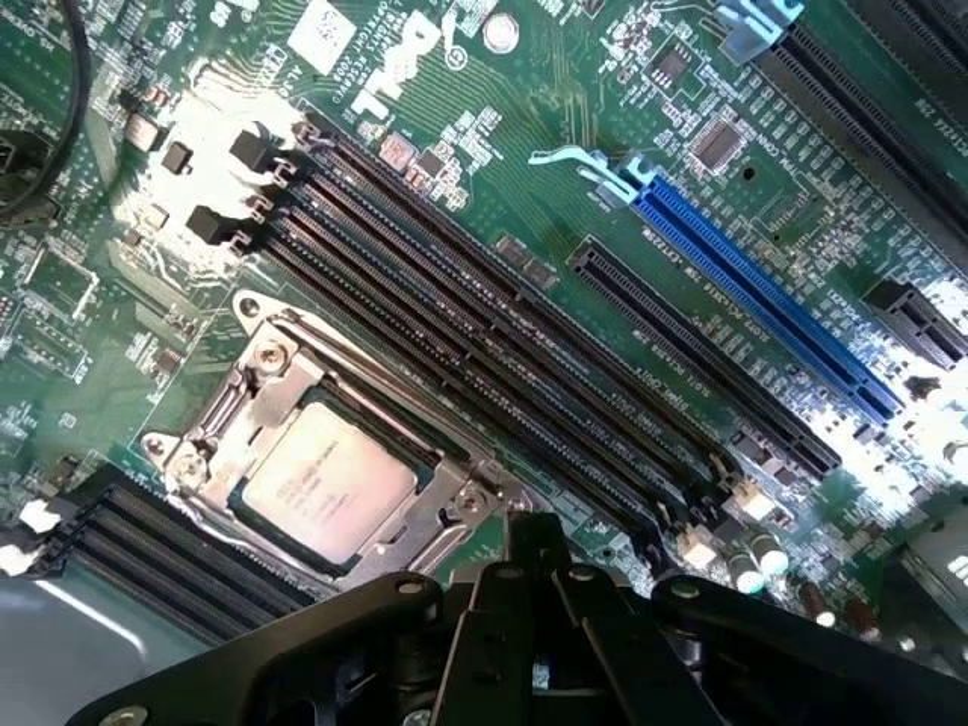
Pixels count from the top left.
Q: The motherboard and the cpu: which is further from the camera?
A: The cpu.
Q: teleop here, will the cpu fit between the pads at 5 cm open?
A: Yes.
